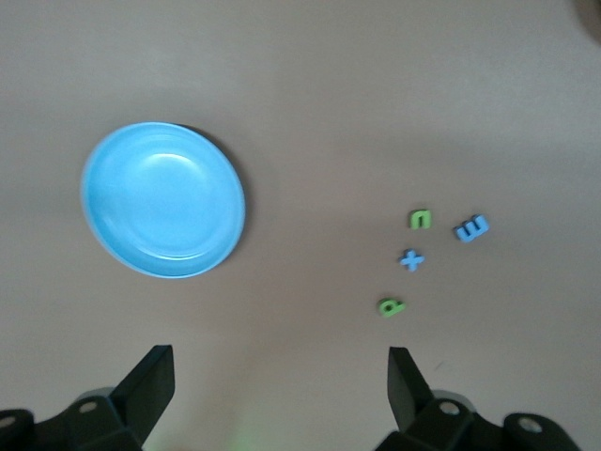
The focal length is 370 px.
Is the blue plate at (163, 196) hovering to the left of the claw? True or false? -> True.
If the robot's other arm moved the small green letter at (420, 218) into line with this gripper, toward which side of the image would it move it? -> left
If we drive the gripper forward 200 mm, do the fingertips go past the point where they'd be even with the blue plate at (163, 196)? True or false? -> False.
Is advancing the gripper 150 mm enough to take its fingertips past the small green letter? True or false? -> False.
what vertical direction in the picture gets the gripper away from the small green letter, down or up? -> down
